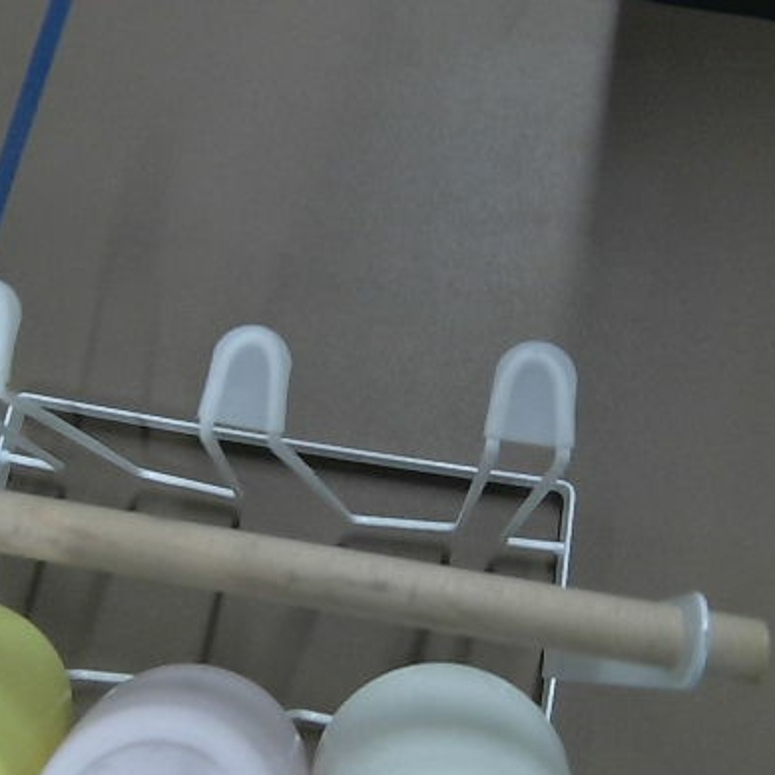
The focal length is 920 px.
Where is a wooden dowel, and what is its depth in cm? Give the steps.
Pixel: (503, 608)
Opposite edges: (186, 584), (196, 525)
Apparent size = sqrt((196 - 186)^2 + (584 - 525)^2) = 60 px
Physical size ≈ 1.3 cm
Depth = focal length * physical size / apparent size = 920 * 1.3 / 60 = 19.9 cm
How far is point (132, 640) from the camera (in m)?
0.36
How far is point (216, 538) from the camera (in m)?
0.19
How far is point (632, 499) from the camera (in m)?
0.37
